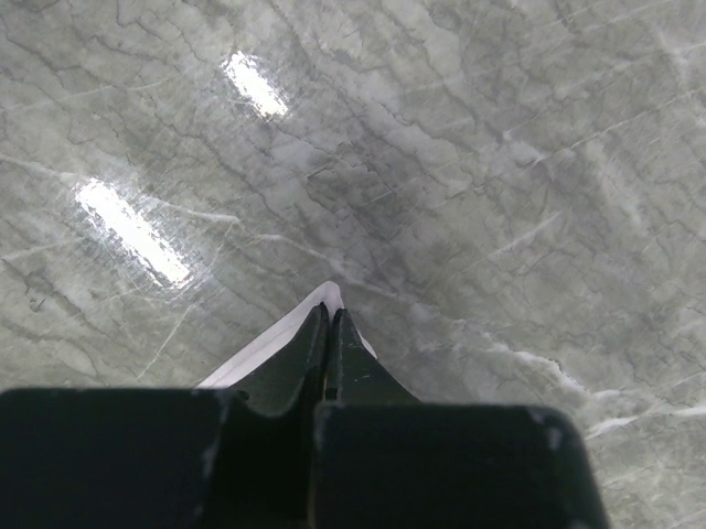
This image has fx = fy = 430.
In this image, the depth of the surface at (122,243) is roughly 141 mm.
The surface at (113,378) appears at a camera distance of 153 mm.
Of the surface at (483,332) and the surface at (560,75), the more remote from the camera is the surface at (483,332).
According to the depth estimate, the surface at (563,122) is 145 mm from the camera.
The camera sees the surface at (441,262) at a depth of 154 mm.
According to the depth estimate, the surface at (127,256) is 142 mm from the camera.
